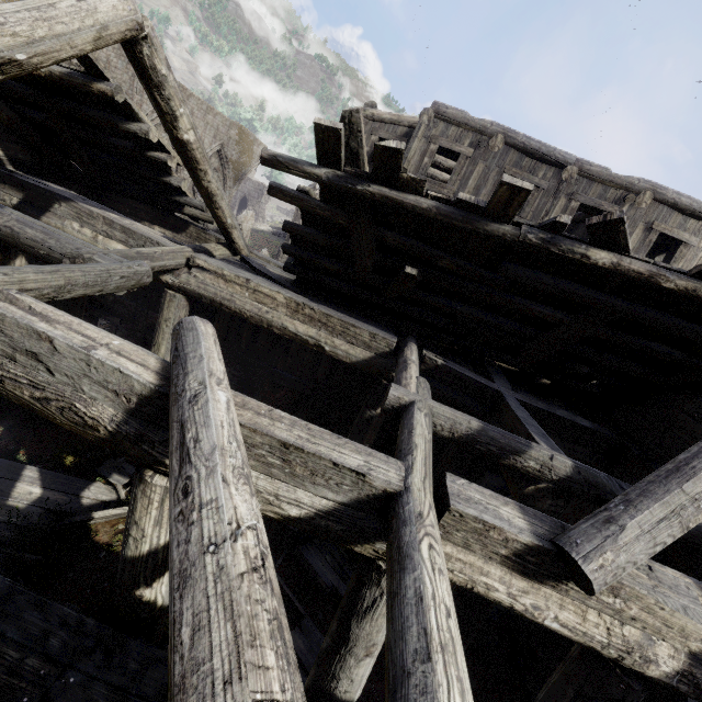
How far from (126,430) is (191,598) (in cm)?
221

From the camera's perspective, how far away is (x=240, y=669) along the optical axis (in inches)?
45.6

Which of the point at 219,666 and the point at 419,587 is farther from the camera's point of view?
the point at 419,587

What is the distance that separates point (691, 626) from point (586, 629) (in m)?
0.83

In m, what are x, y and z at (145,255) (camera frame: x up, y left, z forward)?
(1.61, 3.45, 5.89)

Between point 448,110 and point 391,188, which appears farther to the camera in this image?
point 448,110

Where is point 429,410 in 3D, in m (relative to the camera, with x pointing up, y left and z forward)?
(-0.77, -1.00, 4.50)

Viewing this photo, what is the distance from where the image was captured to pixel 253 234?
1785 inches

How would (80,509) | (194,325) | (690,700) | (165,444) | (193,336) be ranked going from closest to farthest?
(165,444), (193,336), (194,325), (690,700), (80,509)

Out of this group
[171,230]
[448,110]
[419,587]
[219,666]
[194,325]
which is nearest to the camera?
[219,666]

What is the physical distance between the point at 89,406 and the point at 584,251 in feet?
18.7

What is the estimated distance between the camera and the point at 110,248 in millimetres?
7023

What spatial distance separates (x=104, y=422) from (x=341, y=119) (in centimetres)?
435

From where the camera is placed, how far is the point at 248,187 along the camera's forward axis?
5062cm

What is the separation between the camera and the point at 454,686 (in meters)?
1.61

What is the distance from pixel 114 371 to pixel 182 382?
83 centimetres

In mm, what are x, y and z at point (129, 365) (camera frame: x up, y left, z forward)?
(-130, 1942, 3084)

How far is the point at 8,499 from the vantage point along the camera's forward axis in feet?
20.3

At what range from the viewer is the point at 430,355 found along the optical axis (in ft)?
22.2

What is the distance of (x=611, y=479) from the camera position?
4.58 m

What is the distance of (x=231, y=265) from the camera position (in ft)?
23.3

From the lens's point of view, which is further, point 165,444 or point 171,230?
point 171,230

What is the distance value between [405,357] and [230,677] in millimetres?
5209
